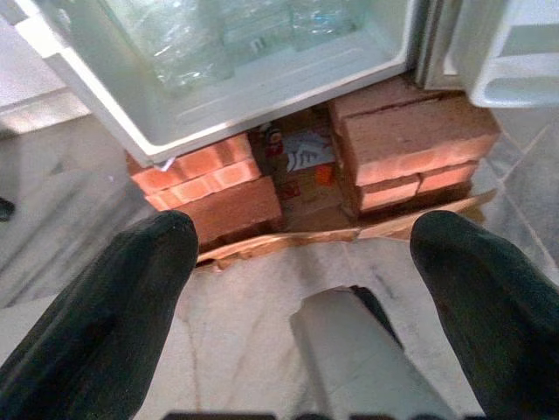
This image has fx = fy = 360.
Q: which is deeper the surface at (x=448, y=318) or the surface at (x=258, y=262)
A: the surface at (x=258, y=262)
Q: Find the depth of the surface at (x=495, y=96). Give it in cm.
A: 37.1 centimeters
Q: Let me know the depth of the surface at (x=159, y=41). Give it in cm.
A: 46.4 centimeters
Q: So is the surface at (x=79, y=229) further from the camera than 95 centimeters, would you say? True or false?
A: false
